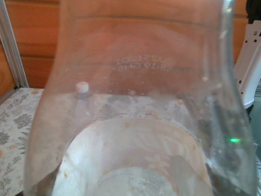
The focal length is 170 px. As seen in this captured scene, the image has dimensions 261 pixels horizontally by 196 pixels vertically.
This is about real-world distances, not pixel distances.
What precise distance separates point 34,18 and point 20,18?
5.5 centimetres

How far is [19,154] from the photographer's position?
1.383 feet

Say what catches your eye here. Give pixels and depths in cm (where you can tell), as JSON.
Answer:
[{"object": "white cap", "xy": [82, 87]}, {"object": "patterned table", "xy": [6, 125], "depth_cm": 50.8}]

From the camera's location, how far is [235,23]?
571 mm

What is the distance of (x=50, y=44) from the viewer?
0.669 m

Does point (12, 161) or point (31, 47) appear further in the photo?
point (31, 47)

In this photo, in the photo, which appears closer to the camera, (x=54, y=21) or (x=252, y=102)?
(x=252, y=102)

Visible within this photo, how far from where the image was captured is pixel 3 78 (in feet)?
2.186

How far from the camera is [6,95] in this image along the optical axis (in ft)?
2.179

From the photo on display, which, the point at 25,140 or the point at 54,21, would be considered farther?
the point at 54,21

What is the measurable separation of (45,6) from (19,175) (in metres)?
0.566

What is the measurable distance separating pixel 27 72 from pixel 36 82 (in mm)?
55

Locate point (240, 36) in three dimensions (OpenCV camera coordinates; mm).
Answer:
(399, -221, 594)

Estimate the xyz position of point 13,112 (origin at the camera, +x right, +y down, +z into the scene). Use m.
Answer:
(-0.402, 0.050, 0.560)

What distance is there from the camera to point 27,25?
63.5cm

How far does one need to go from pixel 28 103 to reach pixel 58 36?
0.286 meters

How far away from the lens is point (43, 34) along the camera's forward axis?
65.3cm
